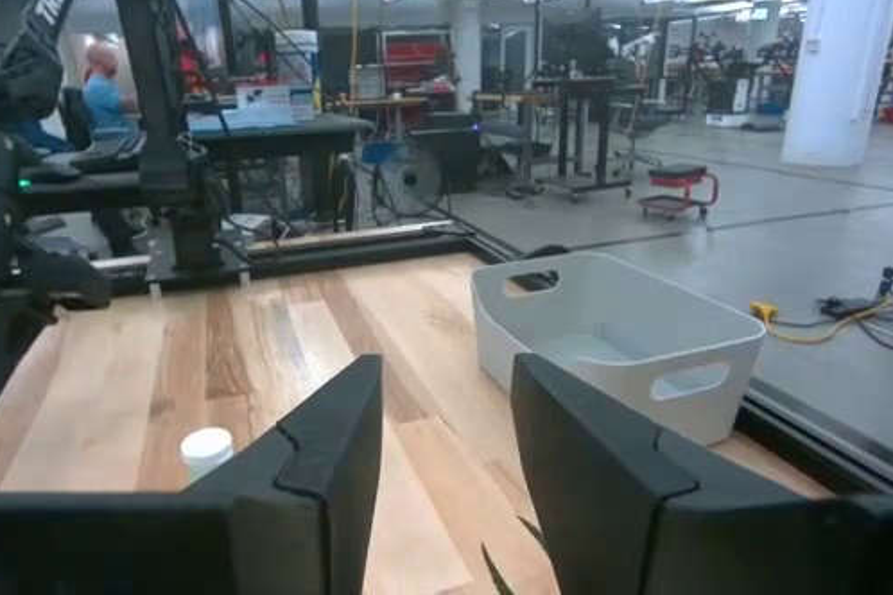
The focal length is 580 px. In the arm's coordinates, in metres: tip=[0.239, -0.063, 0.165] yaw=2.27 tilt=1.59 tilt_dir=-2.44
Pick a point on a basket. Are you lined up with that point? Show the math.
Basket: pixel (667, 328)
Where the gripper would land if it went straight down: below the picture
Offset right in the picture ≈ 0.209 m
Offset up in the picture ≈ 0.327 m
Picture right, in the arm's axes = (cos(yaw), sin(yaw)) = (cos(2.27), sin(2.27)) = (-0.644, 0.765)
Picture up, in the arm's axes = (-sin(yaw), cos(yaw)) = (-0.765, -0.644)
Move = offset right · picture right + offset up · picture up = 0.209 · (-0.644, 0.765) + 0.327 · (-0.765, -0.644) = (-0.385, -0.051) m
Goal = tip + move = (0.239, -0.063) + (-0.385, -0.051) = (-0.146, -0.114) m
Length of the move = √((-0.385)² + (-0.051)²) = 0.388 m
Lined up (within 0.02 m)? 0.388 ≥ 0.02, so no
